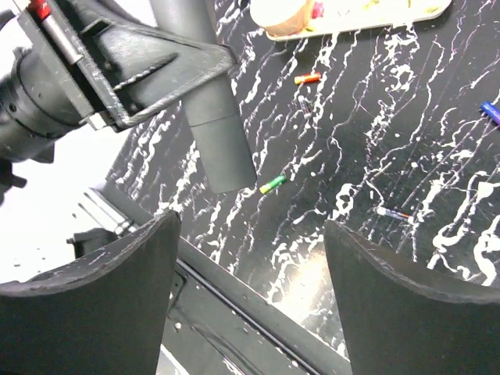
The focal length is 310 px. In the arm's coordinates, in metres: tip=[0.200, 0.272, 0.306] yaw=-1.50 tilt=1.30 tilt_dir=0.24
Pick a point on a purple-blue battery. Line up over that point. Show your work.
Purple-blue battery: pixel (488, 108)
Spot straight below the gripper: (372, 279)
Gap right in the image ≈ 0.163 m
Gap up in the image ≈ 0.187 m
Image right, in the arm's axes = (cos(yaw), sin(yaw)) = (cos(-1.50), sin(-1.50)) = (0.071, -0.997)
Image up, in the arm's axes = (-sin(yaw), cos(yaw)) = (0.997, 0.071)
Move = gap right * image right + gap up * image up = 0.163 * (0.071, -0.997) + 0.187 * (0.997, 0.071) = (0.198, -0.149) m
Target = tip + move = (0.200, 0.272) + (0.198, -0.149) = (0.398, 0.123) m
Distance to move = sqrt(0.198^2 + (-0.149)^2) = 0.248 m
Already lined up (within 0.02 m)? 0.248 >= 0.02, so no
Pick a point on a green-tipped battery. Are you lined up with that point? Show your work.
Green-tipped battery: pixel (266, 187)
Spot straight below the gripper: (372, 279)
Gap right in the image ≈ -0.137 m
Gap up in the image ≈ 0.147 m
Image right, in the arm's axes = (cos(yaw), sin(yaw)) = (cos(-1.50), sin(-1.50)) = (0.071, -0.997)
Image up, in the arm's axes = (-sin(yaw), cos(yaw)) = (0.997, 0.071)
Move = gap right * image right + gap up * image up = -0.137 * (0.071, -0.997) + 0.147 * (0.997, 0.071) = (0.137, 0.147) m
Target = tip + move = (0.200, 0.272) + (0.137, 0.147) = (0.337, 0.419) m
Distance to move = sqrt(0.137^2 + 0.147^2) = 0.201 m
Lined up (within 0.02 m)? 0.201 >= 0.02, so no
